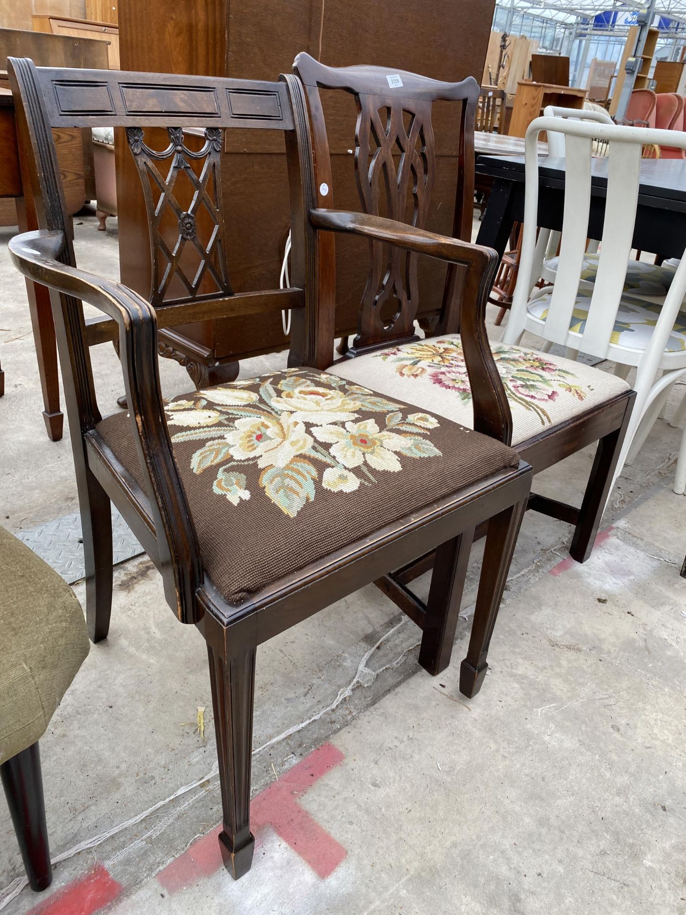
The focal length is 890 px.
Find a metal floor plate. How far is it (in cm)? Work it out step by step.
Pixel: (71, 544)
Edges: (19, 539), (138, 543)
Apparent size = sqrt((138 - 19)**2 + (543 - 539)**2) = 119 px
Real size ~ 25.3 cm
Depth = focal length * real size / apparent size = 890 * 25.3 / 119 = 189.2 cm
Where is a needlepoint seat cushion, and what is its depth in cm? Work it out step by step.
Pixel: (305, 468)
Edges: (136, 479), (513, 453)
Apparent size = sqrt((513 - 136)**2 + (479 - 453)**2) = 378 px
Real size ~ 52.6 cm
Depth = focal length * real size / apparent size = 890 * 52.6 / 378 = 123.8 cm
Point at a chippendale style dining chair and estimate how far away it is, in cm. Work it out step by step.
Pixel: (255, 442)
Edges: (96, 74), (469, 695)
Apparent size = sqrt((469 - 96)**2 + (695 - 74)**2) = 724 px
Real size ~ 102.0 cm
Depth = focal length * real size / apparent size = 890 * 102.0 / 724 = 125.4 cm
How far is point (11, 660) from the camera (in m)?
0.962
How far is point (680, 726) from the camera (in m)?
1.581
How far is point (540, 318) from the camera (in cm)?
213.0
